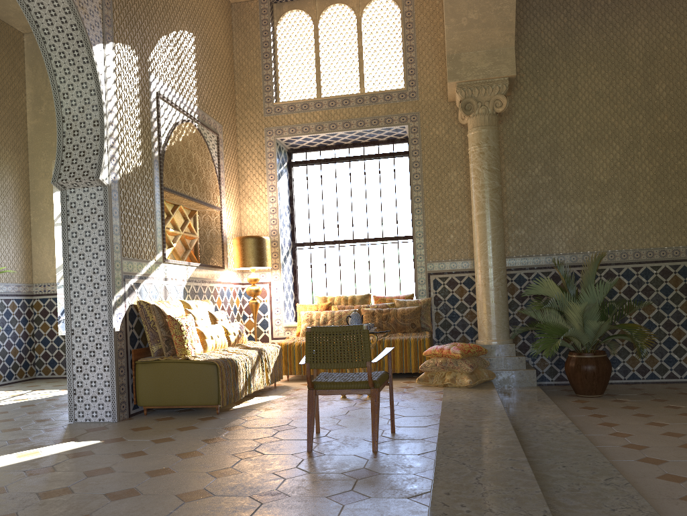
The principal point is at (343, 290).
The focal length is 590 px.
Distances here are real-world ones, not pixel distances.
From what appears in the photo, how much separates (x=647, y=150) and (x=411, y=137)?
4475mm

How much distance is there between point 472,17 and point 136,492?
9397 millimetres

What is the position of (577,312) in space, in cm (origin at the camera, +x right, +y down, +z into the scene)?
(379, 35, 962)

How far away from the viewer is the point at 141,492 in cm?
471

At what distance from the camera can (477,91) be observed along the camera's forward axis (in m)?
10.8

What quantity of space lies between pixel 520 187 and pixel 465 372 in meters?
4.28

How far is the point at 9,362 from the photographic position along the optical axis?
12830 millimetres

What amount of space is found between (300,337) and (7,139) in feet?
26.1

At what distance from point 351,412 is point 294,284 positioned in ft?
20.2

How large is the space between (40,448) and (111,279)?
7.52 ft

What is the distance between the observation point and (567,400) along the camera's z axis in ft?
32.3

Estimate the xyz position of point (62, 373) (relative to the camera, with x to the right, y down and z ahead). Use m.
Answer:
(-6.37, 1.87, 13.48)

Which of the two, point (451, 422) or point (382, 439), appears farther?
point (451, 422)

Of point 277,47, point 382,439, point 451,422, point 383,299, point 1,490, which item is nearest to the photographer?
point 1,490

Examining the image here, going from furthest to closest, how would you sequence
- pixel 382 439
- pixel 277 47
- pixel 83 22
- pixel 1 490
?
1. pixel 277 47
2. pixel 83 22
3. pixel 382 439
4. pixel 1 490

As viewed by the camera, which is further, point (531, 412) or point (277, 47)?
point (277, 47)

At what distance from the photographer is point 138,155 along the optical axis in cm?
866

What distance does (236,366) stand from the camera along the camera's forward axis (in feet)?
27.6

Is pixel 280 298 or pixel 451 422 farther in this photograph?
pixel 280 298

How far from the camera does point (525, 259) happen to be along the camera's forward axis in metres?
11.6

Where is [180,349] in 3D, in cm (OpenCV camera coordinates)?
(-223, 79, 812)

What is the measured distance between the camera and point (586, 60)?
452 inches

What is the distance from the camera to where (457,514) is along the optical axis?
392 cm
